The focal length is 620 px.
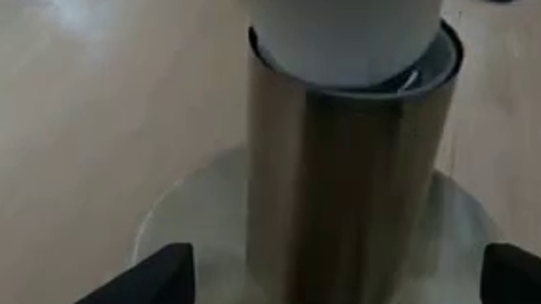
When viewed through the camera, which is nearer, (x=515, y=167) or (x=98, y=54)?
(x=515, y=167)

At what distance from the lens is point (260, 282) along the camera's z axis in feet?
0.506

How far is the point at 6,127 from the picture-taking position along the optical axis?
22.2 centimetres

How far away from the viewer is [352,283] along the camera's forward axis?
14.1 cm

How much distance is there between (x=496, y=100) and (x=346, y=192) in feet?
0.488

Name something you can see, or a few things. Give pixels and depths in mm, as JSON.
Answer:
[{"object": "brushed-metal socket", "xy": [337, 195], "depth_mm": 122}]

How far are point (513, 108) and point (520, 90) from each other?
1.4 centimetres

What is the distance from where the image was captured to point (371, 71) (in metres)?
0.107

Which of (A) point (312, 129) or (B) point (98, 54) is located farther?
(B) point (98, 54)

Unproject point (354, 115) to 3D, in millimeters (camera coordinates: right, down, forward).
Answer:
(15, -6, 109)

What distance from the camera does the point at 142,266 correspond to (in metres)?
0.095

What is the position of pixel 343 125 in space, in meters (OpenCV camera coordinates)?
(0.013, -0.005, 0.111)

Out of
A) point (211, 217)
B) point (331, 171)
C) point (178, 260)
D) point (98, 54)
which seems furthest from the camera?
point (98, 54)

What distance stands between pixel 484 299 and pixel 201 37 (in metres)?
0.200

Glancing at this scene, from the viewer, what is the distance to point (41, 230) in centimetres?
18.5

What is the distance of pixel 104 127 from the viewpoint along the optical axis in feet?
0.738

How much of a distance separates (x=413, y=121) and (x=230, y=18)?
192 millimetres

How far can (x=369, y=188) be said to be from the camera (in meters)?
0.121
